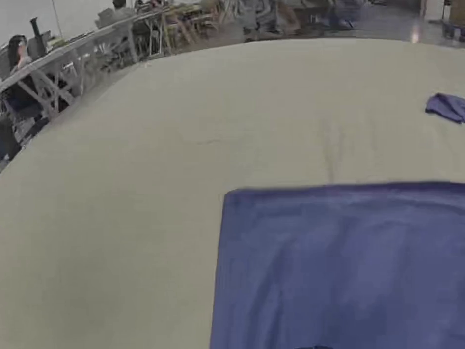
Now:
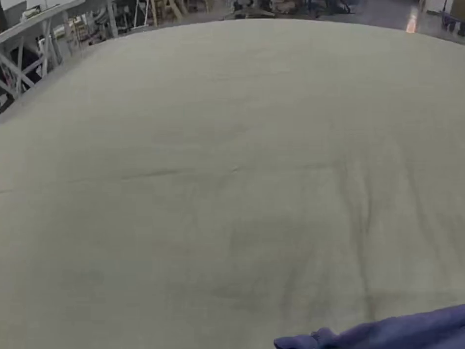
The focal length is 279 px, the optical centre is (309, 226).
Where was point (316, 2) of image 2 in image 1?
[320, 21]
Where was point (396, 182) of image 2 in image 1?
[363, 141]
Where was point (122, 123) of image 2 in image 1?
[164, 121]
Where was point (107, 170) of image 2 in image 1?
[158, 149]
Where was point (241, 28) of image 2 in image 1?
[251, 51]
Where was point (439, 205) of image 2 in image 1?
[395, 152]
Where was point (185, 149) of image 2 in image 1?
[215, 133]
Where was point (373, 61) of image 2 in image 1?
[358, 67]
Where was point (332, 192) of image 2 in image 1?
[316, 148]
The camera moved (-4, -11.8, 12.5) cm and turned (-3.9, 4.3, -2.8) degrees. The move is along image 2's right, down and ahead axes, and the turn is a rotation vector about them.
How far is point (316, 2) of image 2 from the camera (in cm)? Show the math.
Same point in image 1: (320, 21)
Lens distortion: too large to triangulate
Depth by eye ~ 330.9 cm
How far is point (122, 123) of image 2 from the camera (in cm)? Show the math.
Same point in image 1: (164, 121)
Lens distortion: too large to triangulate
Depth by eye ~ 38.8 cm
